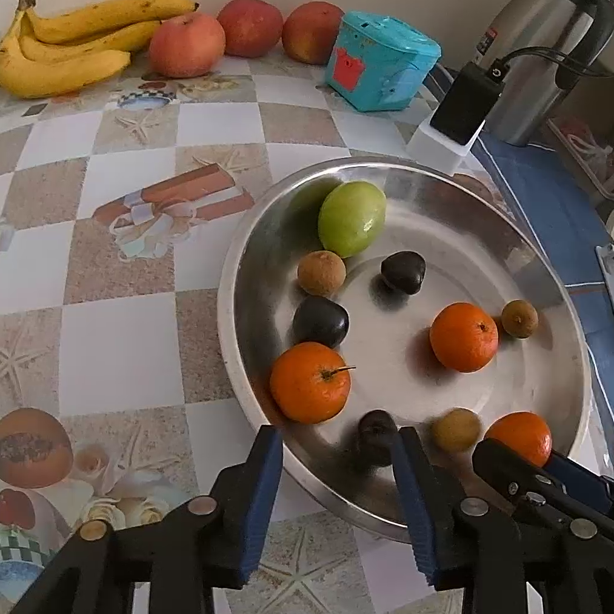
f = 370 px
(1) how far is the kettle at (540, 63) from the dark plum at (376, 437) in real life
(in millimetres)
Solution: 438 mm
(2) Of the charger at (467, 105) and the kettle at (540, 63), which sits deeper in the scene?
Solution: the kettle
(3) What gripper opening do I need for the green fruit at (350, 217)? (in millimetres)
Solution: 37 mm
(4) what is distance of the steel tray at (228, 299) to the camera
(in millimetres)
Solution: 157 mm
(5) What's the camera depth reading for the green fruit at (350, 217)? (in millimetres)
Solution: 197 mm
